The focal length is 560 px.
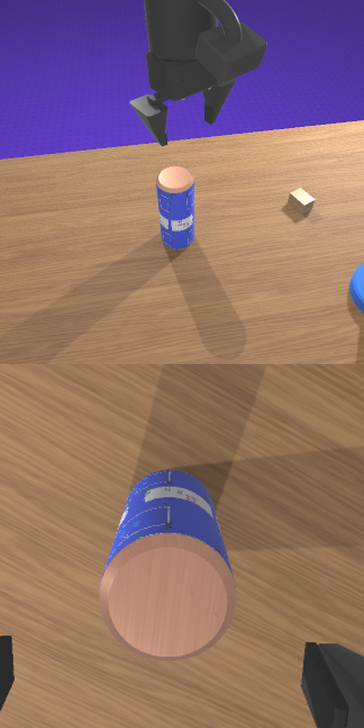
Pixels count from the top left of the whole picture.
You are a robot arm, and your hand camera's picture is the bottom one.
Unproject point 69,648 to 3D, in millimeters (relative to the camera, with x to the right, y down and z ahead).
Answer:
(-74, 66, 370)

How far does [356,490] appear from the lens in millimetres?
339

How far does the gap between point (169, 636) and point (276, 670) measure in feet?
0.585

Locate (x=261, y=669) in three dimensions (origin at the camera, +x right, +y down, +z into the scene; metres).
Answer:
(0.052, 0.081, 0.377)

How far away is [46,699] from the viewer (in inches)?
15.04

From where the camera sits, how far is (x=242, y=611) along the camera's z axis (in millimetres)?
363

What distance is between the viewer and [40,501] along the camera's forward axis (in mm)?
338

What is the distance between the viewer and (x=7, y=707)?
1.258ft

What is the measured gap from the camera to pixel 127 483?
1.101 ft

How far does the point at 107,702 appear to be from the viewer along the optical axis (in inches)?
15.08

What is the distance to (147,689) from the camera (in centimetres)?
38.0
